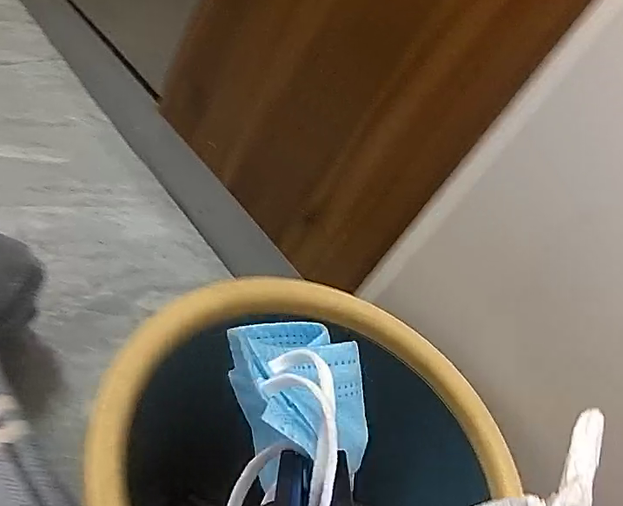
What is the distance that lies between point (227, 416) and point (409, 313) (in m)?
0.156

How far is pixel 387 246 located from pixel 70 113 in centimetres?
58.2

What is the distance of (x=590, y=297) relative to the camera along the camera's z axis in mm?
304

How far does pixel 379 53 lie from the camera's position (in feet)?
1.597

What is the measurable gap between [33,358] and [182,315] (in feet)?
1.028

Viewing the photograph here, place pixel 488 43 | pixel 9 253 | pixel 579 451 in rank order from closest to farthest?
pixel 579 451 → pixel 9 253 → pixel 488 43

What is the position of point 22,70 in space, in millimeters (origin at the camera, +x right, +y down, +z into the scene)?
(-510, -347, 824)

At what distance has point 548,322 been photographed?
1.067 feet

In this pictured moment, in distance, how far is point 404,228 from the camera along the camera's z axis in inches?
20.18

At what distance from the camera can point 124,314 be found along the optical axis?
23.02 inches

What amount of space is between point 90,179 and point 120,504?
609mm

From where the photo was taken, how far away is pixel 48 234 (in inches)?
24.00

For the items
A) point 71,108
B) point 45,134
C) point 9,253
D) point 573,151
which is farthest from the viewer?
point 71,108

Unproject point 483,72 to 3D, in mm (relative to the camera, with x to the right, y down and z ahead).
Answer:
(145, -160, 428)

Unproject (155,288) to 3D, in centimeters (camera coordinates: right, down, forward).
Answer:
(-18.9, 3.9, 63.3)

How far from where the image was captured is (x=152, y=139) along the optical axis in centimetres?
75.7

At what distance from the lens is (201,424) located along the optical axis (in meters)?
0.367

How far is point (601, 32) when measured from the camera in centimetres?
26.7

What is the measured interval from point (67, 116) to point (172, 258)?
337 millimetres

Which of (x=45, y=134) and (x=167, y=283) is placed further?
(x=45, y=134)

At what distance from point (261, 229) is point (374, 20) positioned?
27.9 centimetres

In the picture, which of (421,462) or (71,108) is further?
(71,108)

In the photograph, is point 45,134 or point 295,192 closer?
point 295,192
